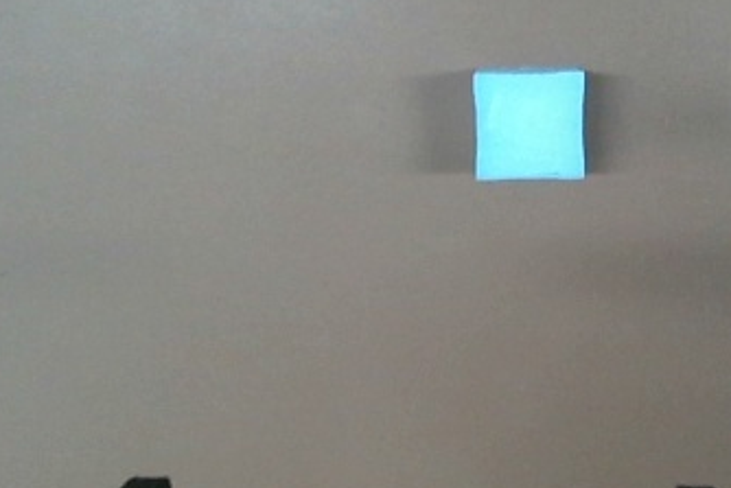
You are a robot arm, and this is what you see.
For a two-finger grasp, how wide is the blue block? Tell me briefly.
About 2.3 inches.

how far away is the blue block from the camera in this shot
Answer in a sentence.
Its depth is about 18.5 inches.

